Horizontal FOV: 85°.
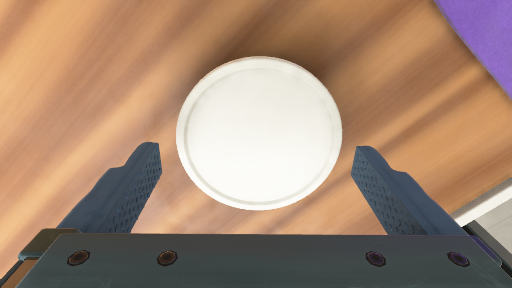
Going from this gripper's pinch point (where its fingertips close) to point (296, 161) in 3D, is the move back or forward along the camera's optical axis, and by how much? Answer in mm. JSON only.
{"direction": "forward", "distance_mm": 25}

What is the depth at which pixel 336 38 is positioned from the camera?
0.19 metres

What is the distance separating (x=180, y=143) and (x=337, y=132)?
0.10 m

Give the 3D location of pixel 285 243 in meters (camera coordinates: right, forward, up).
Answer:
(0.008, 0.073, -0.026)

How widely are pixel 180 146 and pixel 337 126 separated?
10.0cm

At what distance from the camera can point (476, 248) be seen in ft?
0.24

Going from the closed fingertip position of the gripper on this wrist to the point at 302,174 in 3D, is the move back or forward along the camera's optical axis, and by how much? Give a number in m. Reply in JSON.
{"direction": "forward", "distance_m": 0.029}

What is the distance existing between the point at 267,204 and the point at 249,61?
10.0 centimetres

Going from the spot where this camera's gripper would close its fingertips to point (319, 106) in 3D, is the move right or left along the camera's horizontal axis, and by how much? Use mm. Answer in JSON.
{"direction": "right", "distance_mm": 38}

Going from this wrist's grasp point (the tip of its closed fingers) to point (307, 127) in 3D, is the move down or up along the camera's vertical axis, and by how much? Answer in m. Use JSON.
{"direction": "up", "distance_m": 0.019}

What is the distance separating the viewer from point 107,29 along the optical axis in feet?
0.61

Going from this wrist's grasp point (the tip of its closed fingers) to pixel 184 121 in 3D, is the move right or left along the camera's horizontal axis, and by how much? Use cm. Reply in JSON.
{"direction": "left", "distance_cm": 4.5}

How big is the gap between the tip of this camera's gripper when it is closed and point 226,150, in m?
0.03

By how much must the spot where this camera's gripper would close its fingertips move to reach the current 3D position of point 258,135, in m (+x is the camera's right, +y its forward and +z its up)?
(0.000, 0.016, 0.014)

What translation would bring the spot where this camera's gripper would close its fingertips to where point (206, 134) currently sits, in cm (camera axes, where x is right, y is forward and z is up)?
(-3.3, 1.5, 1.5)

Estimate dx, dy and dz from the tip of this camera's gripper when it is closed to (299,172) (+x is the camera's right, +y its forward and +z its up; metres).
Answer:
(0.028, 0.029, -0.011)

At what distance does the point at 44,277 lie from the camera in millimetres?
62

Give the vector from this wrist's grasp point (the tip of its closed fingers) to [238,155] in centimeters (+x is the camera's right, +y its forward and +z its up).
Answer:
(-1.3, 2.2, 0.1)

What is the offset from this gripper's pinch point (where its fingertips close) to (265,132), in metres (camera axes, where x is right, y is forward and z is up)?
(0.005, 0.015, 0.016)

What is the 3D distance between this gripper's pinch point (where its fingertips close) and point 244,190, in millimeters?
42
